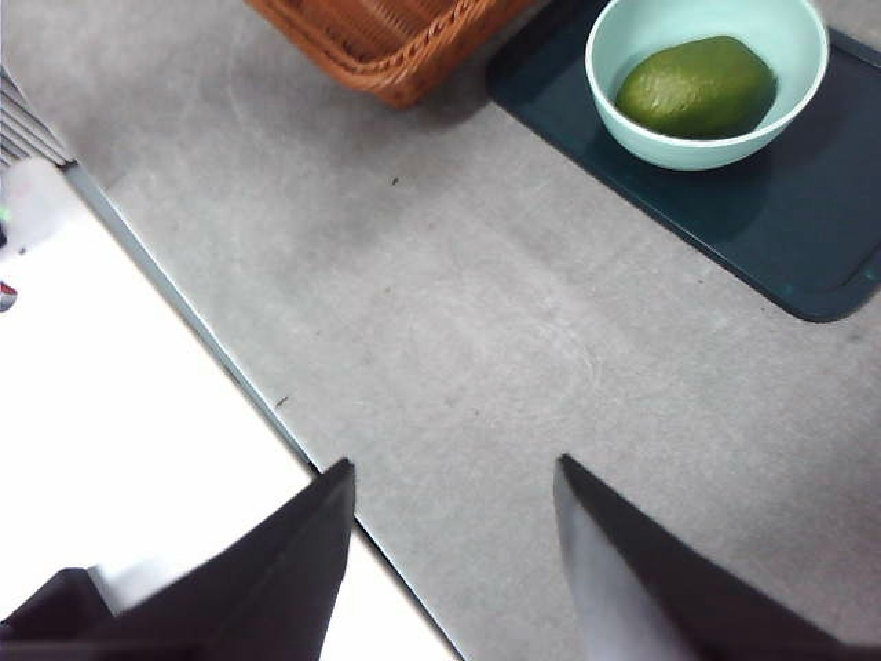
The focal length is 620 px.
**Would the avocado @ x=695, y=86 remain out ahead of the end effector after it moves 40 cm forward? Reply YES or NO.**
NO.

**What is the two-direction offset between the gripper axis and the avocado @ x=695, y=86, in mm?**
126 mm right, 73 mm up.

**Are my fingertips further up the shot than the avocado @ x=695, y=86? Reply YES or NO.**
NO.

